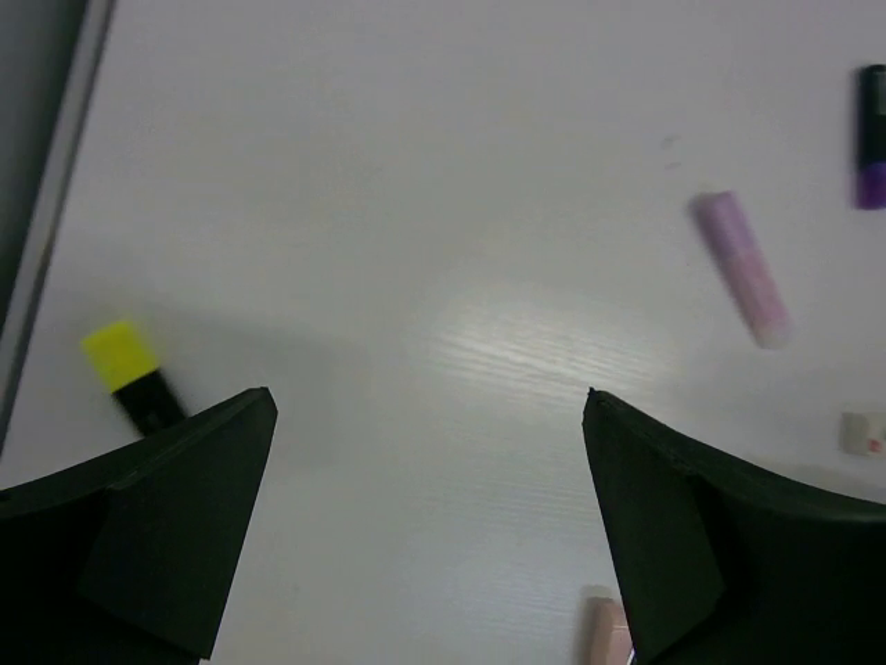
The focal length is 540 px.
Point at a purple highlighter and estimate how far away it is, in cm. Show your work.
Location: (724, 225)
Edges: (710, 196), (781, 346)
Apparent span = √((781 − 710)² + (346 − 196)²) = 166 px
True span ≈ 12.2 cm
Depth = focal length × true span / apparent span = 540 × 12.2 / 166 = 39.7 cm
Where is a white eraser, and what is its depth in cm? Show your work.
Location: (863, 430)
Edges: (863, 413), (863, 455)
Apparent span = 455 − 413 = 42 px
True span ≈ 3.0 cm
Depth = focal length × true span / apparent span = 540 × 3.0 / 42 = 38.6 cm
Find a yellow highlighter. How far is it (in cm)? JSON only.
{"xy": [125, 360], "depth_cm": 29.3}
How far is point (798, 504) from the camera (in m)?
0.067
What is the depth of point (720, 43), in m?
0.380
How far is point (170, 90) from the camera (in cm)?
30.7
